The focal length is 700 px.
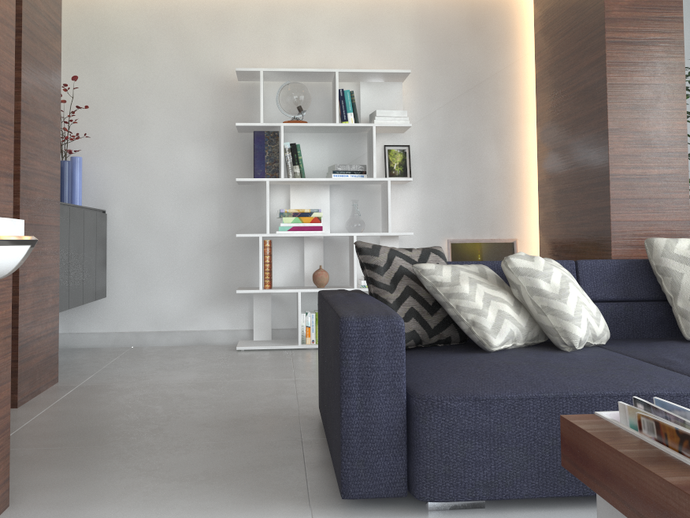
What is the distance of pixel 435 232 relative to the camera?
4885 mm

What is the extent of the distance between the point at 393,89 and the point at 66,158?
7.33 feet

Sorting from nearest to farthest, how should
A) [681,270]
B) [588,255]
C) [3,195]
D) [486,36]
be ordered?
1. [3,195]
2. [681,270]
3. [588,255]
4. [486,36]

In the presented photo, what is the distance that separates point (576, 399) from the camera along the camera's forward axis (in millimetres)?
1824

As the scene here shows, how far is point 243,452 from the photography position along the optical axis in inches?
92.5

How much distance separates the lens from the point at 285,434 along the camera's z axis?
2552 millimetres

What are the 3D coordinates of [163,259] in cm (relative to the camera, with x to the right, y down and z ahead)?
(-123, 0, 471)

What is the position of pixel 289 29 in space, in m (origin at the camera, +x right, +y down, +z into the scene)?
(-0.39, -1.60, 4.75)

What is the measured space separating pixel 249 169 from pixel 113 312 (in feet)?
4.35

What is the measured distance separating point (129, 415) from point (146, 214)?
6.96ft

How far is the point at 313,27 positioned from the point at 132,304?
89.6 inches

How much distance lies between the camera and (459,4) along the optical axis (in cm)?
486

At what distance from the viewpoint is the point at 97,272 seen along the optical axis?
14.5 feet

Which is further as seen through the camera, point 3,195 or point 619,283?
point 619,283

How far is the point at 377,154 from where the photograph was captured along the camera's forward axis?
15.8 feet

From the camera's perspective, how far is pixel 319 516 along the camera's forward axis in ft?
5.93

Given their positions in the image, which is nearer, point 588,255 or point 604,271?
point 604,271

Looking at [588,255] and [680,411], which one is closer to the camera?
[680,411]

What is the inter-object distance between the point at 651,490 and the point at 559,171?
360 cm

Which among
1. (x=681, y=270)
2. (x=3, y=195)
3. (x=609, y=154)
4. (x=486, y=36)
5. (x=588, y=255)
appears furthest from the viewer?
(x=486, y=36)

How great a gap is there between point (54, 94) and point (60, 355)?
175 cm

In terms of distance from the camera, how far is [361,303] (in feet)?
6.73

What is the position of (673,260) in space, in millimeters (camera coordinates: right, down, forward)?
(1249, 4, 2674)
